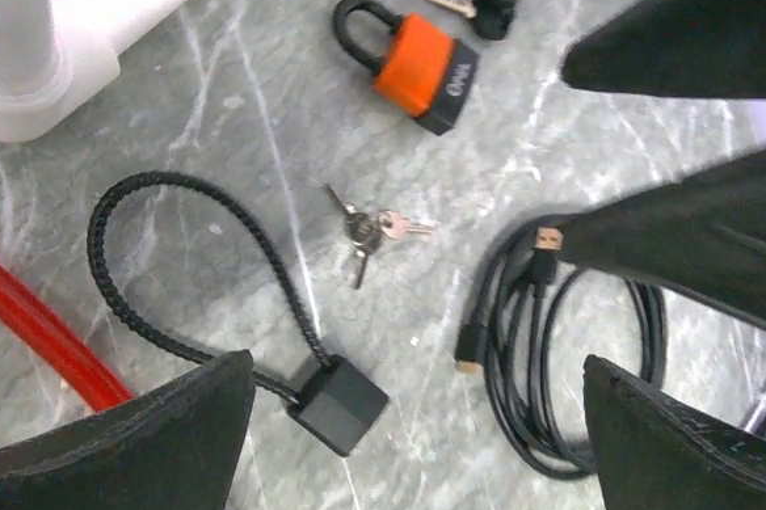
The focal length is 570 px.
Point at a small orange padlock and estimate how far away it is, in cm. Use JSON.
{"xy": [424, 72], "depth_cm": 26.9}
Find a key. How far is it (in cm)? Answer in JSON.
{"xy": [398, 226], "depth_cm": 27.8}
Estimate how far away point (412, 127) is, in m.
0.29
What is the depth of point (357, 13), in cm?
27.2
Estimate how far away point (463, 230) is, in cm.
30.6
